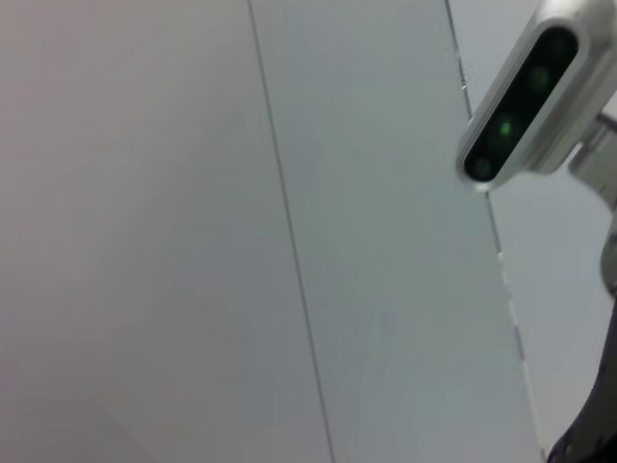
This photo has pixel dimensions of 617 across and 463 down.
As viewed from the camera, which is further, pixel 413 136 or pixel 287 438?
pixel 413 136

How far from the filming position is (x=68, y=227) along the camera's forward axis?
1.660 ft

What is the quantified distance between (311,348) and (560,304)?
39.9cm

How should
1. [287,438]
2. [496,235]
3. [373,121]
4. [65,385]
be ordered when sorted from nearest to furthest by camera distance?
[65,385], [287,438], [373,121], [496,235]

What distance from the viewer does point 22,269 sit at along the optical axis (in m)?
0.477

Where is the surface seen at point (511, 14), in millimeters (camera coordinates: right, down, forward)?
(247, -265, 888)

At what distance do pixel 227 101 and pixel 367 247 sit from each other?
0.718ft

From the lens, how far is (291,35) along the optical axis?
2.355 feet

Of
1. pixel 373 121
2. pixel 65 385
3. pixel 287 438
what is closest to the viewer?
pixel 65 385

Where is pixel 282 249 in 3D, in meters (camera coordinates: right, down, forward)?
(-0.023, 0.016, 0.658)

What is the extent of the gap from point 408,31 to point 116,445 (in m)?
0.588

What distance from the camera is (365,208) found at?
76.2cm

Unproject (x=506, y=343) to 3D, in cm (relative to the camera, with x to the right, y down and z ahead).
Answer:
(25.1, 14.3, 92.7)

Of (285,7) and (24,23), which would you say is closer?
(24,23)

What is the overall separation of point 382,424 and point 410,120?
0.347m

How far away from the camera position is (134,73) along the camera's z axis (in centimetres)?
56.9

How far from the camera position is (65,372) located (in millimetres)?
487

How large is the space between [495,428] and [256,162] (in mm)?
459

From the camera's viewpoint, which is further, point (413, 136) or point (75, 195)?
point (413, 136)

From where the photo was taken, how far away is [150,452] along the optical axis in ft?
1.718

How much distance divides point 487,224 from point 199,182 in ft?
1.550

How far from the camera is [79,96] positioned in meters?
0.530

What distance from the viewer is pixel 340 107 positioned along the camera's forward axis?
75.6 cm
